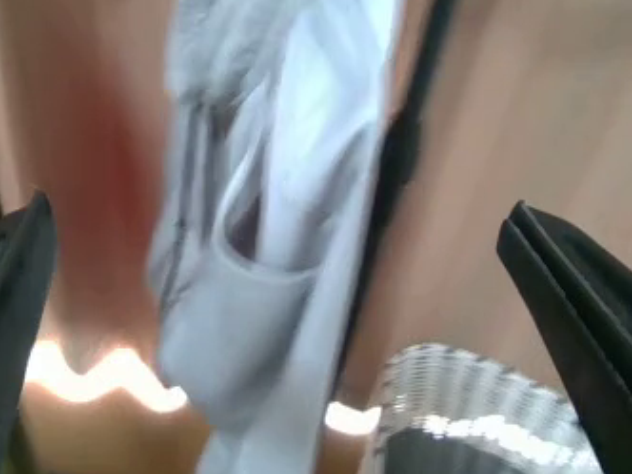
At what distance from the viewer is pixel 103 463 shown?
1023 mm

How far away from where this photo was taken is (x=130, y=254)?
1.037 meters

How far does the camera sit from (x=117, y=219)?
998 mm

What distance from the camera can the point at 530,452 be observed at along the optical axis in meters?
0.897

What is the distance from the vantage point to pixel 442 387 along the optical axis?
87.7cm

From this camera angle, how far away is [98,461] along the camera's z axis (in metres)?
1.023

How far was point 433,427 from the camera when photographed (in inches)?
35.96

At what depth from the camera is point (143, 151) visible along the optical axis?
2.986ft
